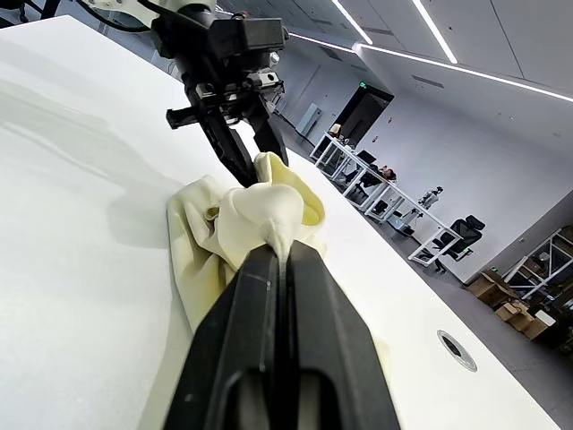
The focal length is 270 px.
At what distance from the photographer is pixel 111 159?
22.6cm

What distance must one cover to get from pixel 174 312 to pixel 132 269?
1.37 inches

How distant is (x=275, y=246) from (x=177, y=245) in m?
0.12

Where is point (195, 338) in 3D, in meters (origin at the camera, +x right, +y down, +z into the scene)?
(-0.020, 0.024, 0.062)

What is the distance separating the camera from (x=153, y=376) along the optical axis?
0.11m

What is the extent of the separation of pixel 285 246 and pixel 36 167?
18.4cm

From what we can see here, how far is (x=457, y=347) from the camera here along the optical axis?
0.37 m

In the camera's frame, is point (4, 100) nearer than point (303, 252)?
No

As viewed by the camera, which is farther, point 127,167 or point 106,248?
point 127,167

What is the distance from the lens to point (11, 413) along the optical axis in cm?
7.8

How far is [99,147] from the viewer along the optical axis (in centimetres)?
23.0

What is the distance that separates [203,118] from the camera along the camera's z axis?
22.5 centimetres

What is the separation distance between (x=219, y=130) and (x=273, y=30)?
81 millimetres

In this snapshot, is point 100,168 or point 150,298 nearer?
point 150,298

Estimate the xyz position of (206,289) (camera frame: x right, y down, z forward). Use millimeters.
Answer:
(-46, 35, 160)

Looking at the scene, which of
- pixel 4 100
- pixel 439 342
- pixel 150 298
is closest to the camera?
pixel 150 298

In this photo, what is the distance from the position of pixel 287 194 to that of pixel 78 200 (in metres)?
0.14

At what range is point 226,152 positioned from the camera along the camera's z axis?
22.0 centimetres

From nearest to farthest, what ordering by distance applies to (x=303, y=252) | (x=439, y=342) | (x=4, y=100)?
(x=303, y=252) → (x=4, y=100) → (x=439, y=342)

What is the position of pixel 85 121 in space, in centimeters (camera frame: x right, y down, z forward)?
(-18.3, -10.0, 24.9)

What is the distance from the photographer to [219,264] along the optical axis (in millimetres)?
176

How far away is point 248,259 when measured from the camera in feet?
0.25

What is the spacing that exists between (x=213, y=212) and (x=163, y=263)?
2.73 inches
